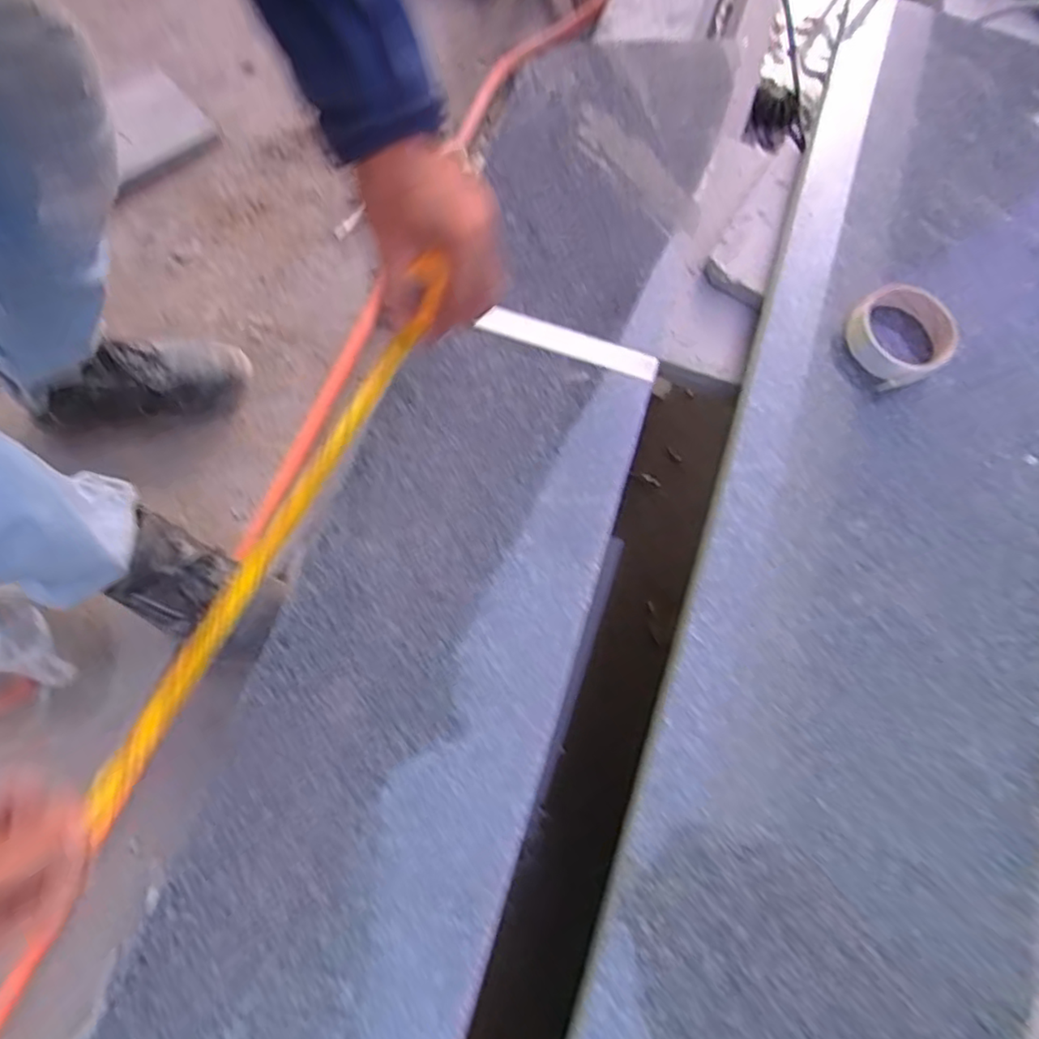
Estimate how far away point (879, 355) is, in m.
0.526
